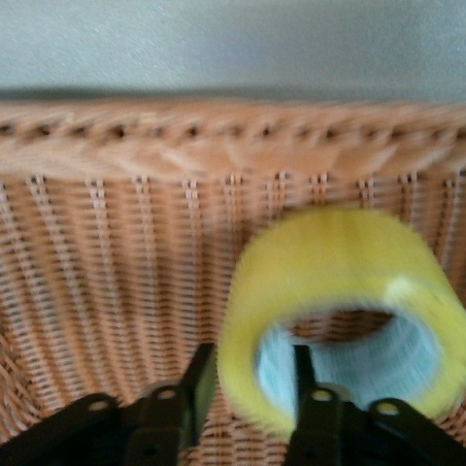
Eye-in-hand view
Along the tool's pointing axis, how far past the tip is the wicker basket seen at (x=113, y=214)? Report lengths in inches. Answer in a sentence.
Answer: Moving straight along its axis, the tool tip reaches the level of the wicker basket seen at (x=113, y=214) after 1.1 in.
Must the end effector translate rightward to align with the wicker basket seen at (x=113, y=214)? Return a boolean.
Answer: false
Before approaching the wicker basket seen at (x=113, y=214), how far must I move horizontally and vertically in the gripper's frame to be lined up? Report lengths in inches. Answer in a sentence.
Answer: The alignment correction needed for the wicker basket seen at (x=113, y=214) in the gripper's frame is 2.8 in to the left and 2.8 in up.
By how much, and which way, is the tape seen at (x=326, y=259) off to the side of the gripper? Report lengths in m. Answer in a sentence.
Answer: Measured left/right from the fingertips, the tape seen at (x=326, y=259) sits 0.031 m to the right.
